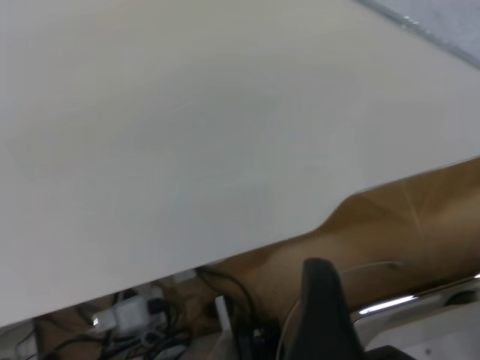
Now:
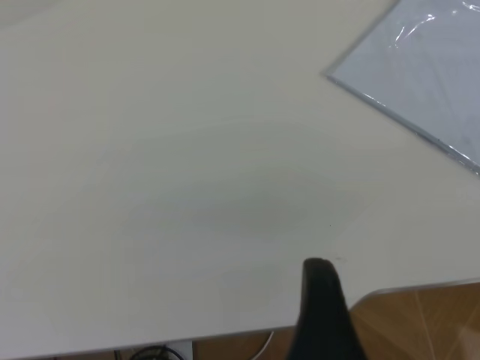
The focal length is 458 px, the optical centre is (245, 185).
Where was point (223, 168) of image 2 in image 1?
[180, 89]
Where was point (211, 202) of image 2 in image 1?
[173, 129]
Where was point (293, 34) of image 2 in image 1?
out of view
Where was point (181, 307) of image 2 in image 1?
[166, 242]
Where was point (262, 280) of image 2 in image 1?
[240, 202]
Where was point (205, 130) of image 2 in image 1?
[150, 48]
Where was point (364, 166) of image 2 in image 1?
[328, 62]
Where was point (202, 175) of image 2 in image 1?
[159, 101]
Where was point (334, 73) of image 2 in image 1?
out of view
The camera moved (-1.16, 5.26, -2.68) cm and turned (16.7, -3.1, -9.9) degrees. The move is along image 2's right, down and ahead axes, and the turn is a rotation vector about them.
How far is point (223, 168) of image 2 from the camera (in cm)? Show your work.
In image 1: (180, 89)
Lens distortion: small
With the camera's turn undone = (180, 89) rotated by (-16.7, 3.1, 9.9) degrees = (212, 216)
Shift in y = 216 - 168 = 48 px
Pixels from centre = 216 - 185 = 31 px
Depth = (focal length · move down - pixels from centre · move ahead) / shift = (458 · 5.26 - 31 · (-2.68)) / 48 = (2409.08 - (-83.08)) / 48 = 2492.16 / 48 = 51.9 cm
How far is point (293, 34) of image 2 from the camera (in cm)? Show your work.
In image 1: out of view, so can't triangulate
Depth by eye ≈ 59.5 cm
